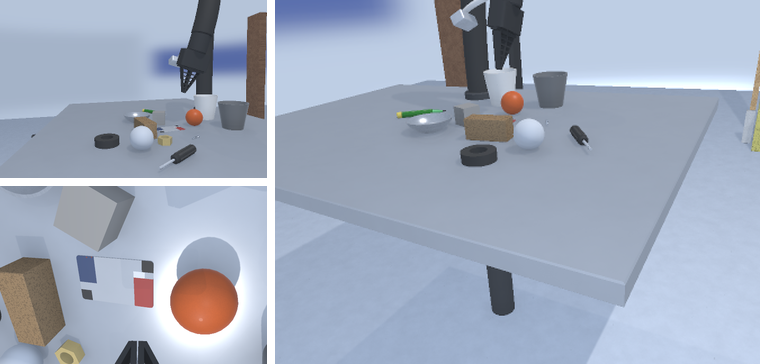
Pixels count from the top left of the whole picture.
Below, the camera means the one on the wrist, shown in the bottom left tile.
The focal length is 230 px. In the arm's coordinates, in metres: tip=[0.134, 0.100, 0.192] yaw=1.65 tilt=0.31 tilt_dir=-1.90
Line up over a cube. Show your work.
Cube: pixel (93, 214)
Going straight down, the gripper lands at: (171, 271)
Offset right in the image ≈ -0.058 m
Offset up in the image ≈ 0.057 m
Image right, in the arm's axes = (cos(yaw), sin(yaw)) = (cos(1.65), sin(1.65)) = (-0.079, 0.997)
Image up, in the arm's axes = (-sin(yaw), cos(yaw)) = (-0.997, -0.079)
Move = offset right * image right + offset up * image up = -0.058 * (-0.079, 0.997) + 0.057 * (-0.997, -0.079) = (-0.052, -0.062) m
Target = tip + move = (0.134, 0.100) + (-0.052, -0.062) = (0.082, 0.038) m
Distance to move = sqrt((-0.052)^2 + (-0.062)^2) = 0.081 m
Already lined up (within 0.02 m)? 0.081 >= 0.02, so no
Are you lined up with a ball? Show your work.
Ball: pixel (204, 301)
Going straight down, the gripper lands at: (171, 271)
Offset right in the image ≈ 0.034 m
Offset up in the image ≈ 0.003 m
Image right, in the arm's axes = (cos(yaw), sin(yaw)) = (cos(1.65), sin(1.65)) = (-0.079, 0.997)
Image up, in the arm's axes = (-sin(yaw), cos(yaw)) = (-0.997, -0.079)
Move = offset right * image right + offset up * image up = 0.034 * (-0.079, 0.997) + 0.003 * (-0.997, -0.079) = (-0.006, 0.034) m
Target = tip + move = (0.134, 0.100) + (-0.006, 0.034) = (0.128, 0.134) m
Distance to move = sqrt((-0.006)^2 + 0.034^2) = 0.035 m
Lined up (within 0.02 m)? 0.035 >= 0.02, so no
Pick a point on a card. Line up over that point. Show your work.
Card: pixel (116, 280)
Going straight down, the gripper lands at: (171, 271)
Offset right in the image ≈ -0.058 m
Offset up in the image ≈ -0.018 m
Image right, in the arm's axes = (cos(yaw), sin(yaw)) = (cos(1.65), sin(1.65)) = (-0.079, 0.997)
Image up, in the arm's axes = (-sin(yaw), cos(yaw)) = (-0.997, -0.079)
Move = offset right * image right + offset up * image up = -0.058 * (-0.079, 0.997) + (-0.018) * (-0.997, -0.079) = (0.023, -0.056) m
Target = tip + move = (0.134, 0.100) + (0.023, -0.056) = (0.157, 0.044) m
Distance to move = sqrt(0.023^2 + (-0.056)^2) = 0.061 m
Already lined up (within 0.02 m)? 0.061 >= 0.02, so no
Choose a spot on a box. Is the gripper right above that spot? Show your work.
Box: pixel (32, 300)
Going straight down, the gripper lands at: (171, 271)
Offset right in the image ≈ -0.135 m
Offset up in the image ≈ -0.035 m
Image right, in the arm's axes = (cos(yaw), sin(yaw)) = (cos(1.65), sin(1.65)) = (-0.079, 0.997)
Image up, in the arm's axes = (-sin(yaw), cos(yaw)) = (-0.997, -0.079)
Move = offset right * image right + offset up * image up = -0.135 * (-0.079, 0.997) + (-0.035) * (-0.997, -0.079) = (0.046, -0.132) m
Target = tip + move = (0.134, 0.100) + (0.046, -0.132) = (0.180, -0.032) m
Distance to move = sqrt(0.046^2 + (-0.132)^2) = 0.140 m
Lined up (within 0.02 m)? 0.140 >= 0.02, so no
